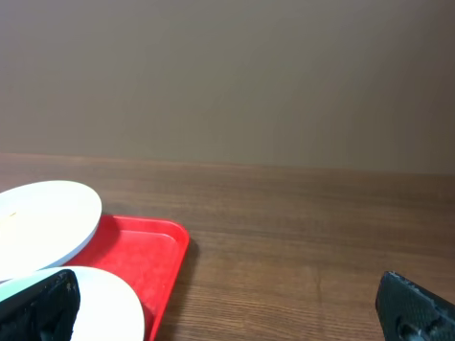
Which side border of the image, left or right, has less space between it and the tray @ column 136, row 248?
Left.
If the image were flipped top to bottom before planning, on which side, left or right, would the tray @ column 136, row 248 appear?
Left.
